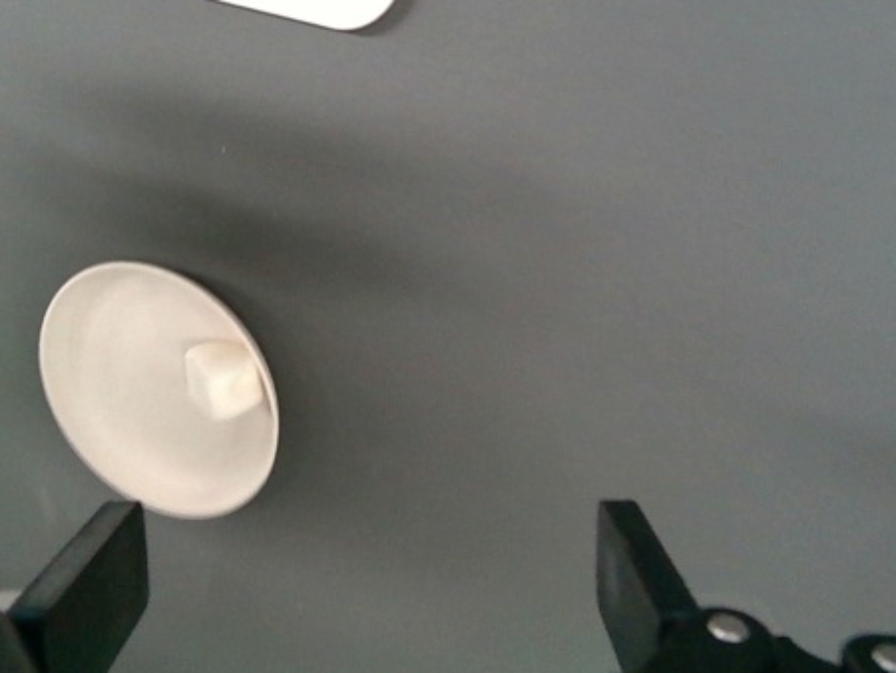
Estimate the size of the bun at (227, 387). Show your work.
True size ≈ 6.0 cm
Edges: (220, 340), (233, 419)
Size in pixels = √((233 - 220)² + (419 - 340)²) = 80 px
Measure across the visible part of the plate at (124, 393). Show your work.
True size ≈ 19.9 cm
Edges: (61, 290), (259, 488)
Size in pixels = √((259 - 61)² + (488 - 290)²) = 280 px
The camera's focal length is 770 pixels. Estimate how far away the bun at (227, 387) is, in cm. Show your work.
Depth = focal length · true size / size in pixels = 770 · 6.0 / 80 = 57.8 cm
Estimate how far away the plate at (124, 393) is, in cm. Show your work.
Depth = focal length · true size / size in pixels = 770 · 19.9 / 280 = 54.7 cm
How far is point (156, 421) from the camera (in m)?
0.583
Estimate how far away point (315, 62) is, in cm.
45.4
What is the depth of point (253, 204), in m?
0.499
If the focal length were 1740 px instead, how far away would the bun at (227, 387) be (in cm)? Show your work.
Depth = focal length · true size / size in pixels = 1740 · 6.0 / 80 = 130.5 cm
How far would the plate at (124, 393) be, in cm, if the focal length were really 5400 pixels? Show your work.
Depth = focal length · true size / size in pixels = 5400 · 19.9 / 280 = 383.8 cm
